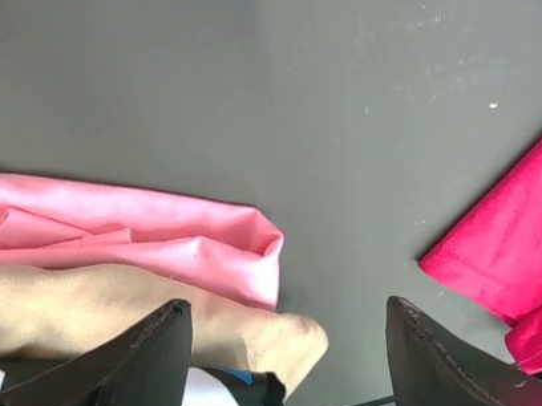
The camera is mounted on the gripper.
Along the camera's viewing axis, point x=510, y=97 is 266mm out.
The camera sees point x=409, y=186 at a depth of 284mm.
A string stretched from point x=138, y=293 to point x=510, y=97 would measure 208mm.
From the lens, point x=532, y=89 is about 266mm away.
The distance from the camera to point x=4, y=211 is 233mm.
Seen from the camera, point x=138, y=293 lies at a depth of 231mm.
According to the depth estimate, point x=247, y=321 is 256mm from the camera.
